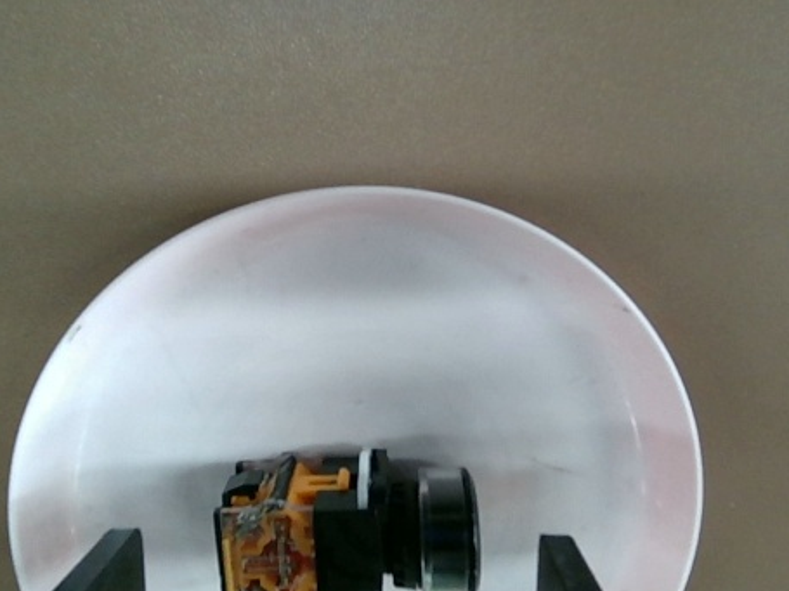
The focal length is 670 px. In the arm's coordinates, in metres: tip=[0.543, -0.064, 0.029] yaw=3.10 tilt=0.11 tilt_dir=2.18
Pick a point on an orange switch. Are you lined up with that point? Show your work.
Orange switch: pixel (344, 546)
Spot straight below the gripper: (346, 541)
Gap right in the picture ~ -0.001 m
Gap up in the picture ~ -0.002 m
Picture right, in the arm's axes = (cos(yaw), sin(yaw)) = (cos(3.10), sin(3.10)) = (-0.999, 0.042)
Picture up, in the arm's axes = (-sin(yaw), cos(yaw)) = (-0.042, -0.999)
Move = gap right * picture right + gap up * picture up = -0.001 * (-0.999, 0.042) + (-0.002) * (-0.042, -0.999) = (0.001, 0.002) m
Target = tip + move = (0.543, -0.064) + (0.001, 0.002) = (0.544, -0.062) m
Distance to move = sqrt(0.001**2 + 0.002**2) = 0.002 m
Lined up (within 0.02 m)? 0.002 < 0.02, so yes
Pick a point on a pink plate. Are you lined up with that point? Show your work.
Pink plate: pixel (354, 323)
Spot straight below the gripper: (346, 541)
Gap right in the picture ~ 0.003 m
Gap up in the picture ~ 0.050 m
Picture right, in the arm's axes = (cos(yaw), sin(yaw)) = (cos(3.10), sin(3.10)) = (-0.999, 0.042)
Picture up, in the arm's axes = (-sin(yaw), cos(yaw)) = (-0.042, -0.999)
Move = gap right * picture right + gap up * picture up = 0.003 * (-0.999, 0.042) + 0.050 * (-0.042, -0.999) = (-0.005, -0.050) m
Target = tip + move = (0.543, -0.064) + (-0.005, -0.050) = (0.538, -0.114) m
Distance to move = sqrt((-0.005)**2 + (-0.050)**2) = 0.050 m
Lined up (within 0.02 m)? 0.050 >= 0.02, so no
